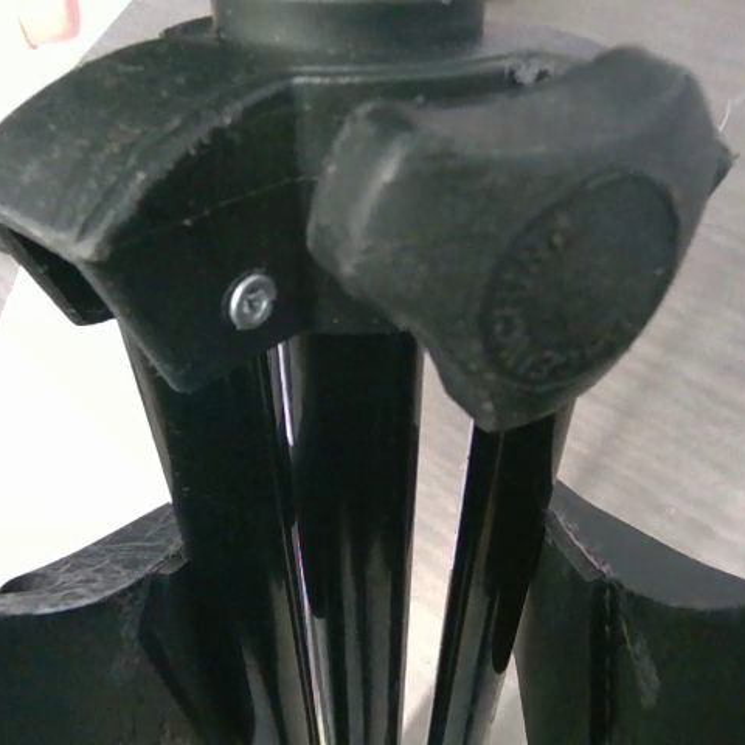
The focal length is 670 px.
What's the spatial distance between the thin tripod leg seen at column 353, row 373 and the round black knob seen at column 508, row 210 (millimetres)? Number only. 33
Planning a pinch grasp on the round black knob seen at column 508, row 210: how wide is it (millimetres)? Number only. 38
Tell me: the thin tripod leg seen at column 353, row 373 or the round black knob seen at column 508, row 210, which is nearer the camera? round black knob
